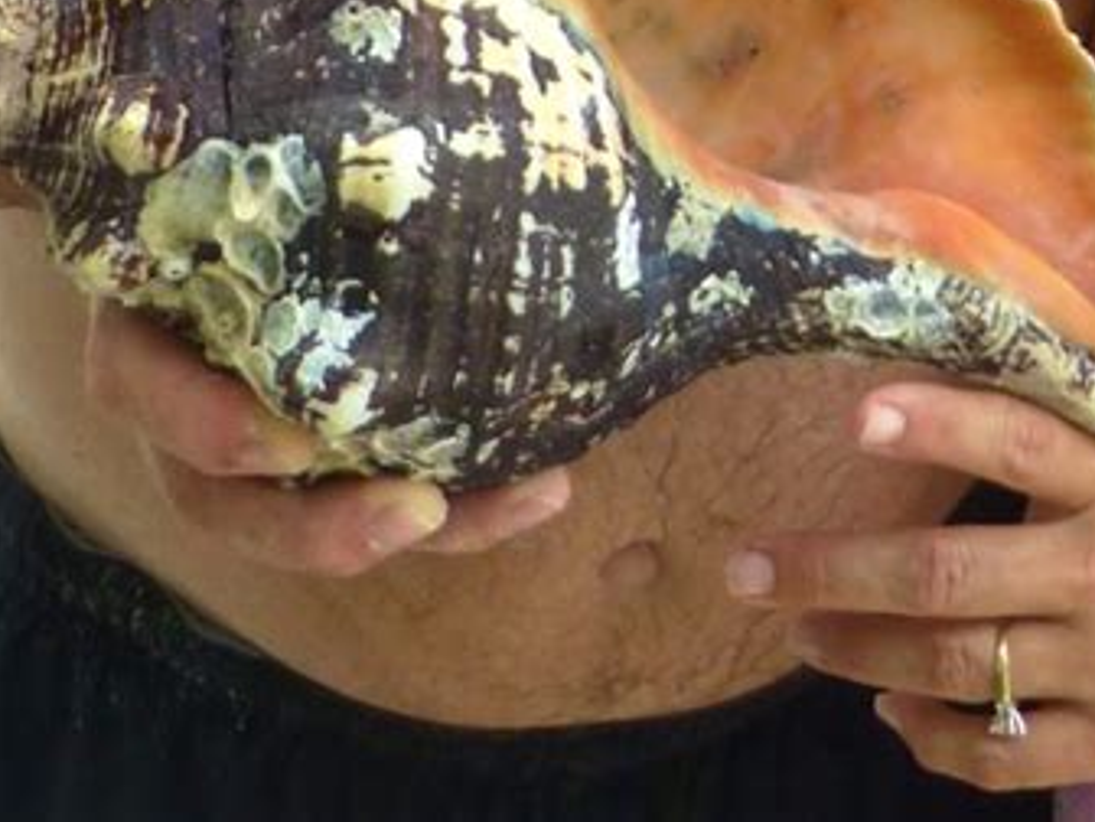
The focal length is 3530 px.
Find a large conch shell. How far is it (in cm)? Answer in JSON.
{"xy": [571, 122], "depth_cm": 64.9}
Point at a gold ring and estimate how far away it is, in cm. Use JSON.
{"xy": [1005, 693], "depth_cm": 77.3}
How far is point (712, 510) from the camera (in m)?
0.880
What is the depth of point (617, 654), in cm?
90.2
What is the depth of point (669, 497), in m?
0.875
